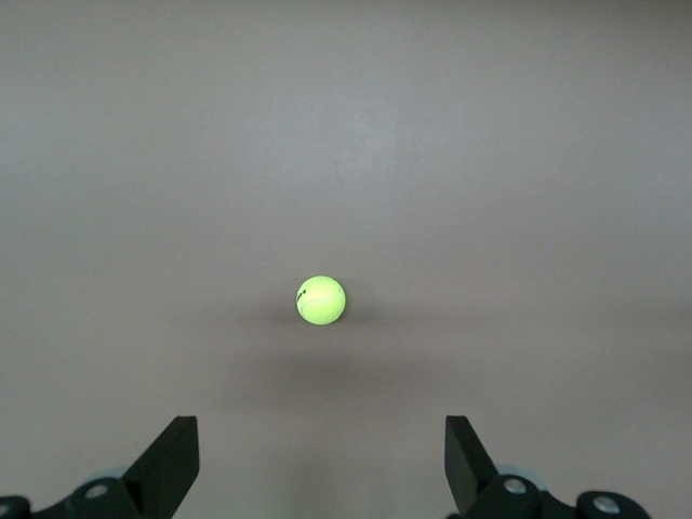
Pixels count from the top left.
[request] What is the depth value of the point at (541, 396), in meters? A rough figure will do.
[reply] 0.61 m
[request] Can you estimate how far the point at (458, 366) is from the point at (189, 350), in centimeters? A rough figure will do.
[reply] 39 cm
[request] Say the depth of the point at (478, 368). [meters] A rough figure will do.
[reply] 0.60 m
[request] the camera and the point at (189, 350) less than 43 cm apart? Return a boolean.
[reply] False
